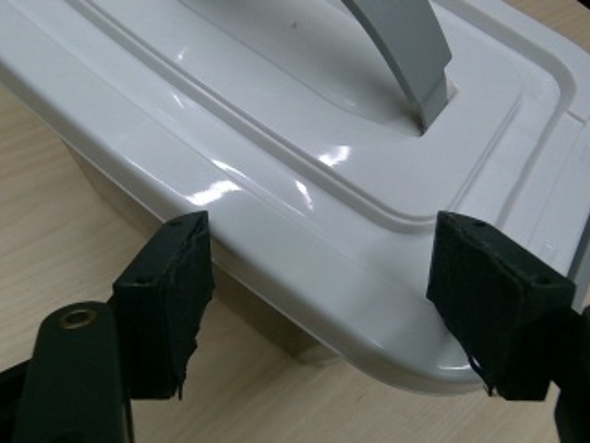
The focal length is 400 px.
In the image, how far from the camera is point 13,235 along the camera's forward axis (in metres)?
0.223

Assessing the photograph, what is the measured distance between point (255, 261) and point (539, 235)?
99 mm

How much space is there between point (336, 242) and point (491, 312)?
46 mm

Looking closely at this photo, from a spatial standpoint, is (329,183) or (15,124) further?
(15,124)

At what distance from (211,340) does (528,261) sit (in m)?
0.176

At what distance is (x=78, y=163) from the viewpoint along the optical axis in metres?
0.250

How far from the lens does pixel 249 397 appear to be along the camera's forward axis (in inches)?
8.12

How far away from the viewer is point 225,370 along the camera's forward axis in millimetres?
210

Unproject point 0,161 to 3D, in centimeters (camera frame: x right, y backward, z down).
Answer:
(-18.2, -24.3, -3.7)

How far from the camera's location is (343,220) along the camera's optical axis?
12.2 centimetres

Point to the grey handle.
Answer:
[408, 56]

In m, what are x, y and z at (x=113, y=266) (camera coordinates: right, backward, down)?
(-0.103, -0.225, 0.026)

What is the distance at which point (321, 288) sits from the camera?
0.326 ft

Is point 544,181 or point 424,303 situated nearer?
point 424,303

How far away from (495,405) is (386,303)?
17.8 cm

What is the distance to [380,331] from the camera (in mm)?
95

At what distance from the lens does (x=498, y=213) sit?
144 millimetres

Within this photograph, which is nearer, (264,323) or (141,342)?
(141,342)
